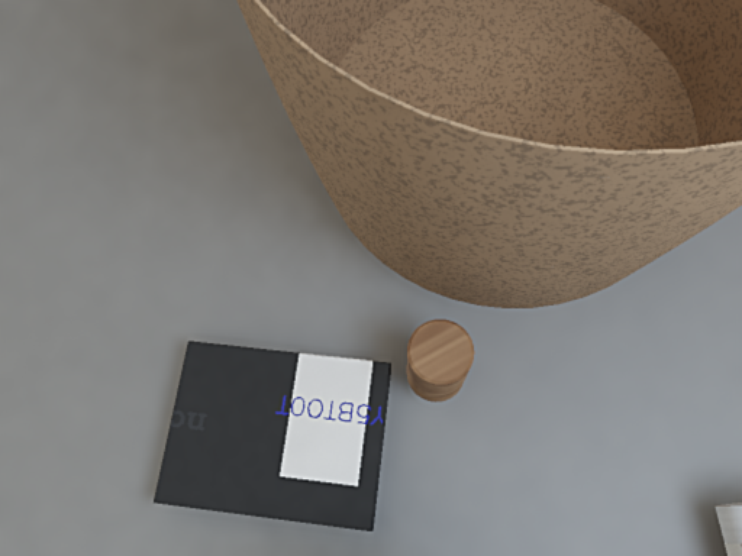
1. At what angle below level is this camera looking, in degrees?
71
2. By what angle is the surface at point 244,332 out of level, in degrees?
0
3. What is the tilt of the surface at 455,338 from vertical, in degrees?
89
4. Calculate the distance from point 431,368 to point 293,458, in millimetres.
81
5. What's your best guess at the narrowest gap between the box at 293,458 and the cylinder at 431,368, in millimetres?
8
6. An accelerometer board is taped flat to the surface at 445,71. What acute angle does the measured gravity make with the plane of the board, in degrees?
90
